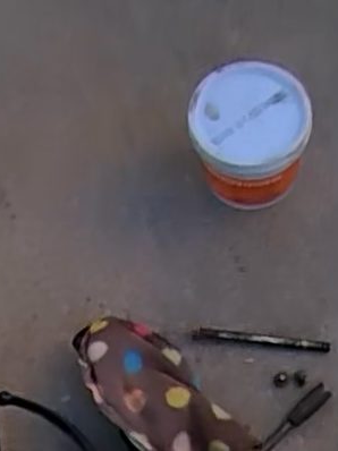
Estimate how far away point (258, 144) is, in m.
0.68
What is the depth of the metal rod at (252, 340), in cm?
71.7
